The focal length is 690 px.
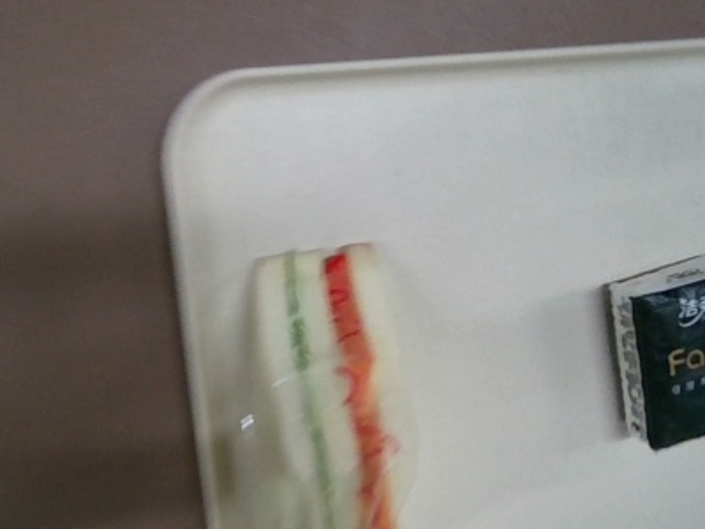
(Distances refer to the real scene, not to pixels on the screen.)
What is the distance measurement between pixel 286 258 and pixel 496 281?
93 mm

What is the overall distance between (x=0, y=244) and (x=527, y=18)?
0.756 feet

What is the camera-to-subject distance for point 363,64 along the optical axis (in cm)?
27.3

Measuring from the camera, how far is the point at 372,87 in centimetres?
28.0

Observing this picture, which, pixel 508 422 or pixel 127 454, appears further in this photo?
pixel 508 422

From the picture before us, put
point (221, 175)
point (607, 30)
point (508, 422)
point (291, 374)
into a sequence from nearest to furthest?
1. point (291, 374)
2. point (221, 175)
3. point (607, 30)
4. point (508, 422)

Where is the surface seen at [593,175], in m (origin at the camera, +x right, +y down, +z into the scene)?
(0.103, -0.038, 0.306)

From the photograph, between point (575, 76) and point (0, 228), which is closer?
point (0, 228)

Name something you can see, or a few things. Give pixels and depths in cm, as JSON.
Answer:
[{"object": "sandwich", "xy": [328, 443], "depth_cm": 23.2}, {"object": "cream tray", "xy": [524, 161], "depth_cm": 29.9}]

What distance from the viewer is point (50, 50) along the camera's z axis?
25.4cm

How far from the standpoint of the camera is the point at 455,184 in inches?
11.59

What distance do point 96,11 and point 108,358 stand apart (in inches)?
5.36

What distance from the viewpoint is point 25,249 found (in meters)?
0.263

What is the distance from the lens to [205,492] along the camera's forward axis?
0.293 meters

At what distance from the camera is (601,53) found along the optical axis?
0.294 metres

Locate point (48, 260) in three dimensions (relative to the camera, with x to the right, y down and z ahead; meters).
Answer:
(-0.122, -0.002, 0.266)

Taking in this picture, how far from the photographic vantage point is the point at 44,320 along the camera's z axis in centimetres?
26.9

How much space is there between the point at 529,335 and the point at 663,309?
55mm
